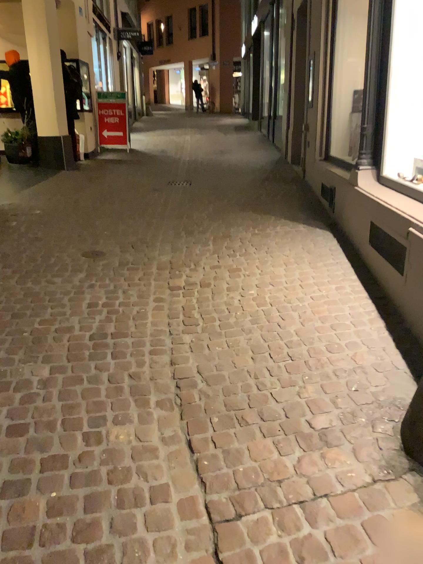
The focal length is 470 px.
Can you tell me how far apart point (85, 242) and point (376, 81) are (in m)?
2.73

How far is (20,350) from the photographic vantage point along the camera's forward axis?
2.45 m

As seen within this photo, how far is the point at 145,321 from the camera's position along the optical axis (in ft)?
9.16

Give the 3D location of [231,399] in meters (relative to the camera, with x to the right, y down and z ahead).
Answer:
(0.09, 0.55, 2.10)

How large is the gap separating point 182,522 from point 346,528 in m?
0.52

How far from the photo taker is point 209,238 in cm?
428

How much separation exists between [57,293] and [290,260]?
1757 millimetres

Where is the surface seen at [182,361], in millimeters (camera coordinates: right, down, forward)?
(-143, 441, 2404)

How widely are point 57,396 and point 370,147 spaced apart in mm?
2956

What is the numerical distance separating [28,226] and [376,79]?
3.37 meters

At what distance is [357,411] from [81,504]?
1.14 metres

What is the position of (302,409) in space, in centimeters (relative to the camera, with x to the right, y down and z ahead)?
(39, 58, 200)

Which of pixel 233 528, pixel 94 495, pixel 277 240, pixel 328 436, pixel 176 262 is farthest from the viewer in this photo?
pixel 277 240

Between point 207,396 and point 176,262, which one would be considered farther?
point 176,262

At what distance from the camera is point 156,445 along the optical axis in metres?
1.85

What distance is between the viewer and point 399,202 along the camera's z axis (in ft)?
9.53

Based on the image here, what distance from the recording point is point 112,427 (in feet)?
6.32

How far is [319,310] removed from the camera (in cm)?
283

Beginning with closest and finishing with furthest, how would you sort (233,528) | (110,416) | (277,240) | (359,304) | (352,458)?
1. (233,528)
2. (352,458)
3. (110,416)
4. (359,304)
5. (277,240)

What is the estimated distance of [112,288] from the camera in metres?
3.23

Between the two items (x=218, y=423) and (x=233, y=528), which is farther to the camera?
(x=218, y=423)

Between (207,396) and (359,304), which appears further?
(359,304)

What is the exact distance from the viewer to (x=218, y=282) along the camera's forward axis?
3.33 m
